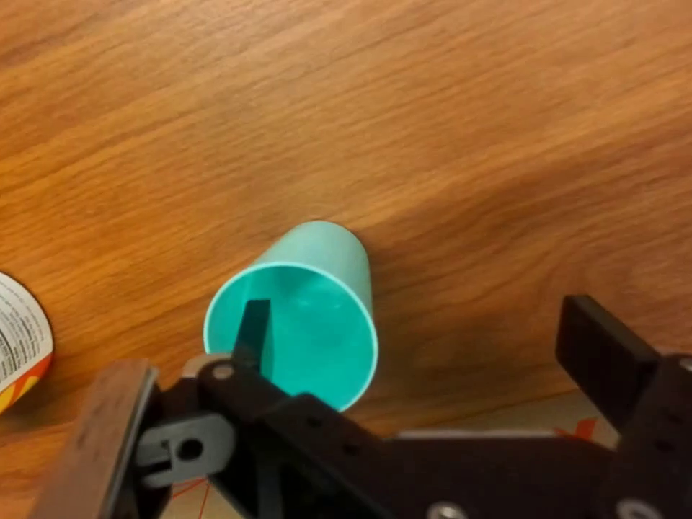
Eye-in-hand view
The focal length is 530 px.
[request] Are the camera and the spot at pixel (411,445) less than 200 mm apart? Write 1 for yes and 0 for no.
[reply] 1
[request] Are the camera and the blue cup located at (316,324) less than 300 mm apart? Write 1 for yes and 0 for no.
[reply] 1
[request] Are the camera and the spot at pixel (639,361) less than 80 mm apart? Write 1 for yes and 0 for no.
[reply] 0
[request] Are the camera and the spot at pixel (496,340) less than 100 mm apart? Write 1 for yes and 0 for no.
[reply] 0
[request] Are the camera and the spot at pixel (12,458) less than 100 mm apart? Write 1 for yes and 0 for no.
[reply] 0
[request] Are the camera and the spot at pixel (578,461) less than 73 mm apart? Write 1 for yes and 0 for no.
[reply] 0
